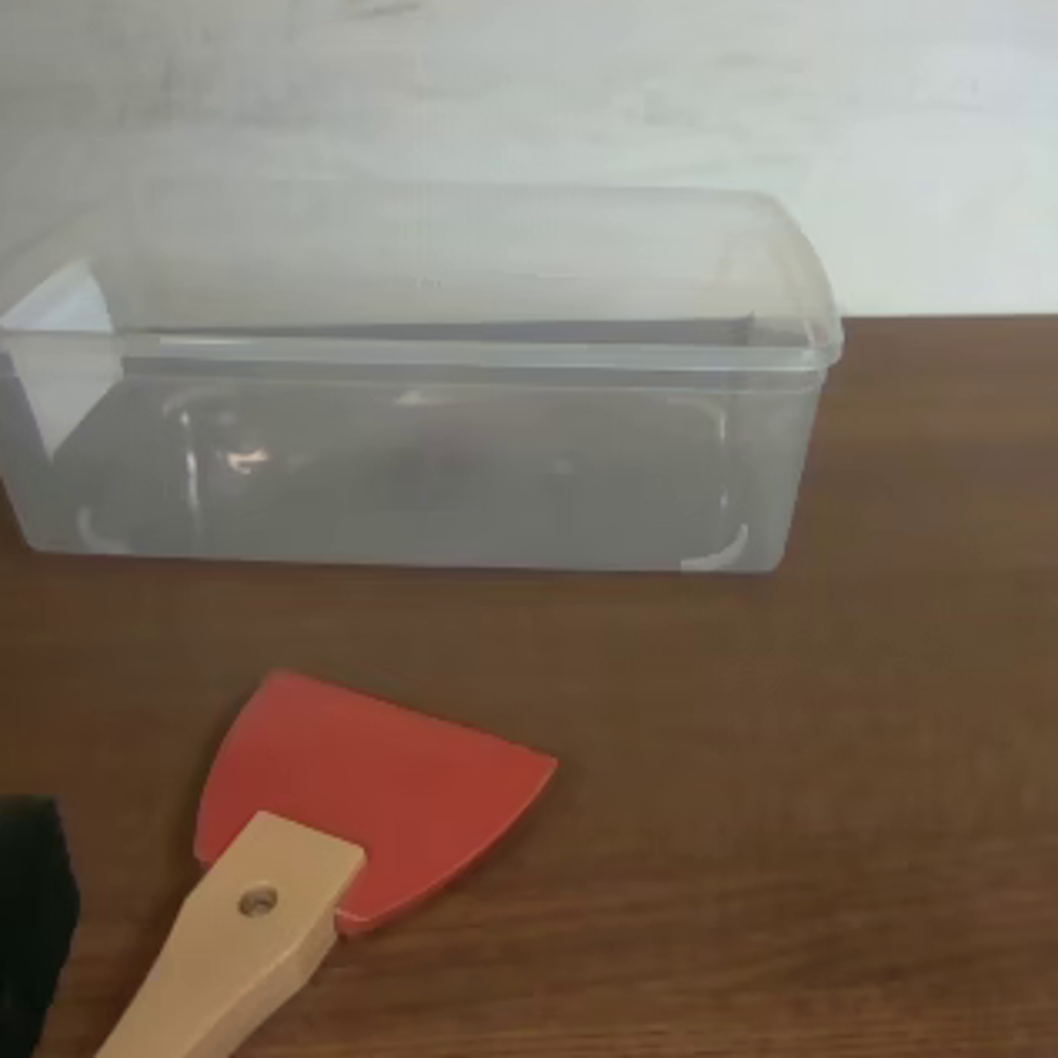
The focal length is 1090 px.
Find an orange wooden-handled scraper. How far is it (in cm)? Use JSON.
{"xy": [362, 796], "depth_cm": 30.1}
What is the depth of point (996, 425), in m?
0.525
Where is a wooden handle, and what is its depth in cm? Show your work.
Pixel: (248, 942)
Edge pixels: (173, 922), (295, 992)
Apparent size = sqrt((295 - 173)^2 + (992 - 922)^2) = 141 px
Real size ≈ 3.4 cm
Distance = focal length * real size / apparent size = 1090 * 3.4 / 141 = 26.3 cm
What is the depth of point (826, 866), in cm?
29.9
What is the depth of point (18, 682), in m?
0.357
